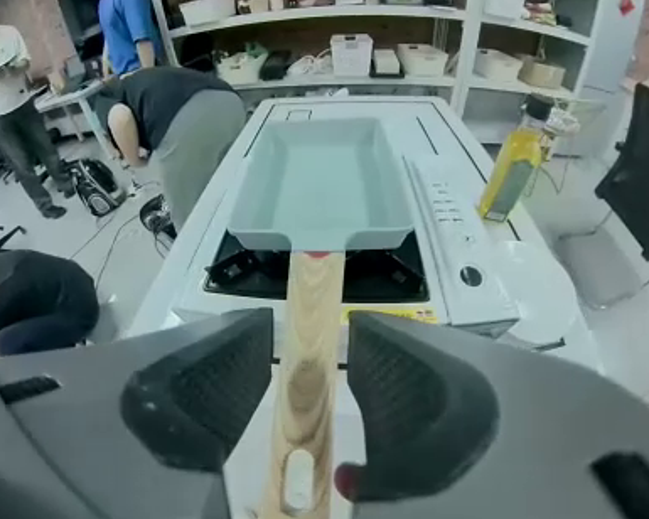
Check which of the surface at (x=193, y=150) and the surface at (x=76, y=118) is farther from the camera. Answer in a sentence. Between the surface at (x=193, y=150) and the surface at (x=76, y=118), the one lying at greater depth is the surface at (x=76, y=118).
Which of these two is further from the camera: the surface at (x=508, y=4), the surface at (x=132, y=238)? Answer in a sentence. Of the surface at (x=508, y=4) and the surface at (x=132, y=238), the one with the larger depth is the surface at (x=132, y=238).
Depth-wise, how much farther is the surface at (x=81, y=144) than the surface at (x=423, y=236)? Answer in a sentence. From the viewpoint, the surface at (x=81, y=144) is farther than the surface at (x=423, y=236) by approximately 207 cm.
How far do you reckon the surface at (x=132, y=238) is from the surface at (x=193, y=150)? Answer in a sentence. distance from the surface at (x=132, y=238) to the surface at (x=193, y=150) is roughly 115 cm
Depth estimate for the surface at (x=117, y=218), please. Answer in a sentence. The camera sees the surface at (x=117, y=218) at a depth of 154 cm.
